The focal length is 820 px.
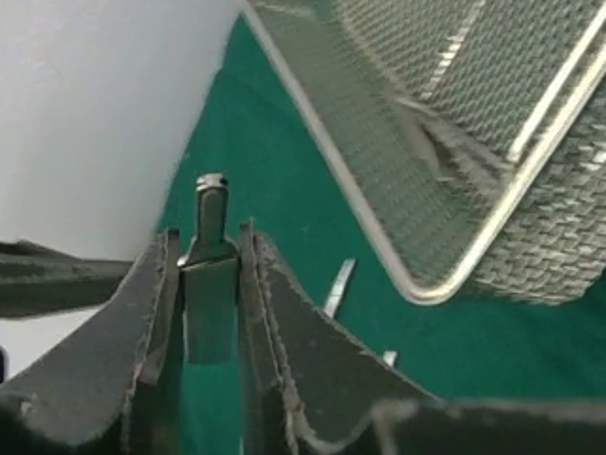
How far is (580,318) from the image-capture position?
0.333 m

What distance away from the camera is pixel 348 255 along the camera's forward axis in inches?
19.36

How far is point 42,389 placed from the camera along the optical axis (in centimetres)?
7.8

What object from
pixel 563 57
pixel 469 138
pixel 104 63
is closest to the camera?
pixel 563 57

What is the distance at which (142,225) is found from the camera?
882mm

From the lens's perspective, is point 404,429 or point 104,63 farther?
point 104,63

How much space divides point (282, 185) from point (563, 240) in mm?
306

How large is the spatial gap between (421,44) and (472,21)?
4.4cm

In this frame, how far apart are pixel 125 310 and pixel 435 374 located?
31.5cm

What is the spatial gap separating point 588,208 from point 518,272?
0.034 m

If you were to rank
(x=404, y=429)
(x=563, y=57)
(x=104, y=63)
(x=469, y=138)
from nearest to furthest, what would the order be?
(x=404, y=429) < (x=563, y=57) < (x=469, y=138) < (x=104, y=63)

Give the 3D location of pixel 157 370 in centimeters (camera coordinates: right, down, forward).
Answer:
(-1.6, 1.5, 8.7)

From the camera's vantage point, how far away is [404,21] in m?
0.492

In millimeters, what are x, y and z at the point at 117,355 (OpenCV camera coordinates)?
(-20, 14, 88)

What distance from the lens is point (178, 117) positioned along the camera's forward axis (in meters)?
0.846

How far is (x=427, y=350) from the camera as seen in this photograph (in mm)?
411

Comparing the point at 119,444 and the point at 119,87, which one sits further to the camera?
the point at 119,87

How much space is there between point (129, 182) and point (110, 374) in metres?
0.794

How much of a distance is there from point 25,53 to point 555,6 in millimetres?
553

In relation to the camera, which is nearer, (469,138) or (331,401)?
(331,401)

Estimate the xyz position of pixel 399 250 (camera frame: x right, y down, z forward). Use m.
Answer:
(0.038, 0.008, 0.340)

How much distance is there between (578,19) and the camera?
14.27 inches

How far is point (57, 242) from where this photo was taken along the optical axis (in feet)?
2.801
